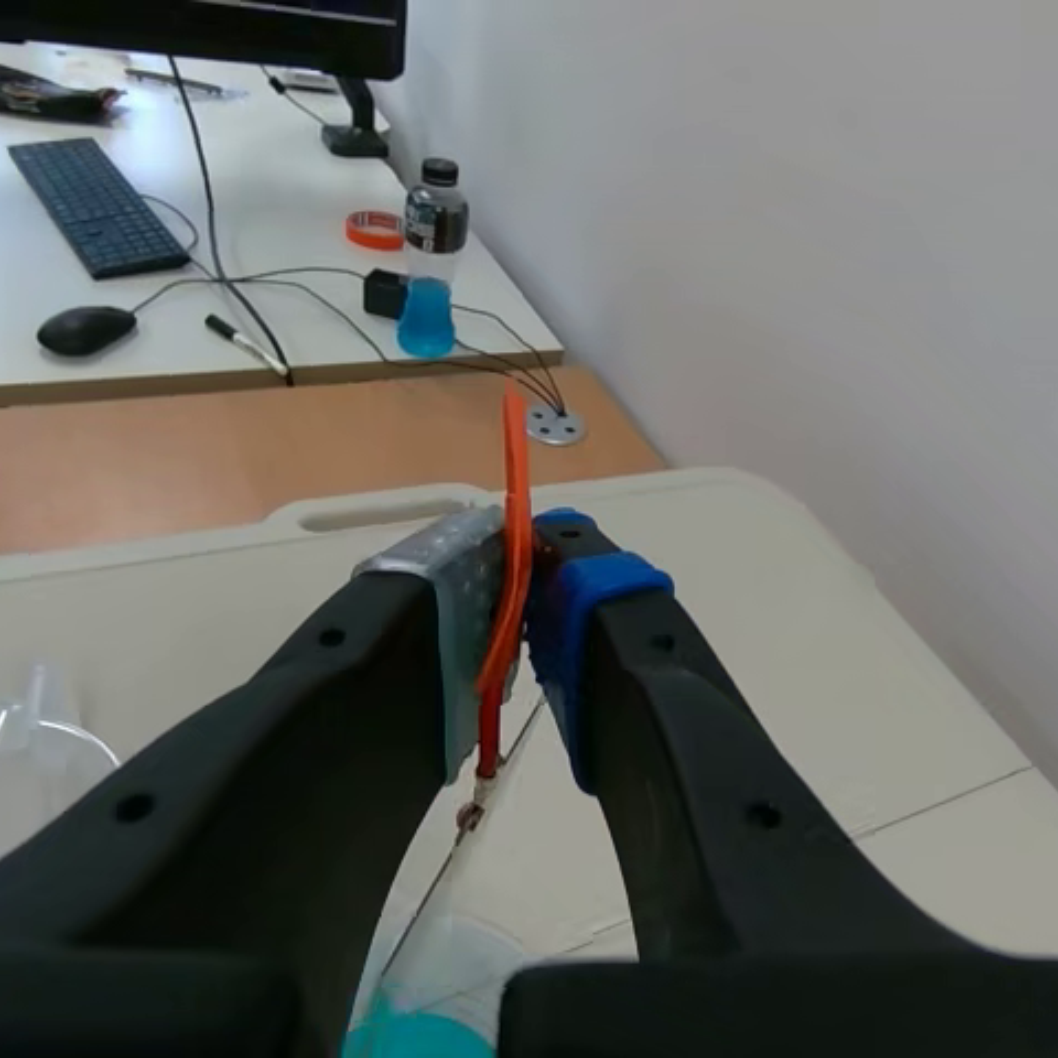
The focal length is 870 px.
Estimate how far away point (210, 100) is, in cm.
149.0
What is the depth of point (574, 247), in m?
1.081
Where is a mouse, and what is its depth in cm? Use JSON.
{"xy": [80, 331], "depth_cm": 87.8}
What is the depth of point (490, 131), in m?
1.233
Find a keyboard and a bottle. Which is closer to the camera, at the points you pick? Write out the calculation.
Keyboard: pixel (91, 199), depth: about 110.5 cm
Bottle: pixel (439, 210), depth: about 90.9 cm
Compare the depths: 90.9 < 110.5
Closer to the camera: bottle
